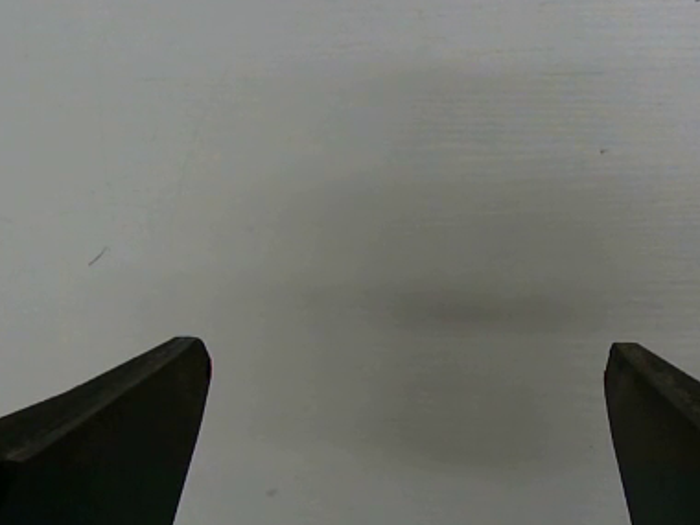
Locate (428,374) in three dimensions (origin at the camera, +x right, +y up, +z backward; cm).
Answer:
(3.4, -4.8, -31.0)

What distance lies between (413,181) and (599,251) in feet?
0.256

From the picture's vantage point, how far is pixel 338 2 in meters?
0.273

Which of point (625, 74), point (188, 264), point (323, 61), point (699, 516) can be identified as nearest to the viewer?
point (699, 516)

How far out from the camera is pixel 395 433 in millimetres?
324

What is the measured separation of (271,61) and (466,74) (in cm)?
7.6

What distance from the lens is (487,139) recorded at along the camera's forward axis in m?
0.273

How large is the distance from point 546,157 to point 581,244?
0.037m

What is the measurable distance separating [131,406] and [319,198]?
188mm

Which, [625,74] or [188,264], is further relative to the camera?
[188,264]

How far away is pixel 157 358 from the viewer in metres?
0.135

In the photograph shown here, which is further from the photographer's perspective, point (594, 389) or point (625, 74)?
point (594, 389)

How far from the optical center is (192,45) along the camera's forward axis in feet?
0.961

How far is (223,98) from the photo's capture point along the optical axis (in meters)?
0.296

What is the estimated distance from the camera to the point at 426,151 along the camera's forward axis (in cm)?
28.1

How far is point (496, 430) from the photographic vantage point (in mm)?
310

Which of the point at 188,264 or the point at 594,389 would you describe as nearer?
the point at 594,389

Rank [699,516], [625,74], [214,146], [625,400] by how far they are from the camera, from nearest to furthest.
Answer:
[699,516] → [625,400] → [625,74] → [214,146]

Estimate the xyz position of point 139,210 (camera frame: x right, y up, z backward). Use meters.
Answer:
(-0.090, 0.022, -0.322)

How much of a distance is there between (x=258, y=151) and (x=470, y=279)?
100mm

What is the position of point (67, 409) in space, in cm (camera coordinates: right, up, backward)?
(-4.0, -2.1, -10.7)

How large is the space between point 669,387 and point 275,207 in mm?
216

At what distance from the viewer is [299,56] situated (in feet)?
0.928
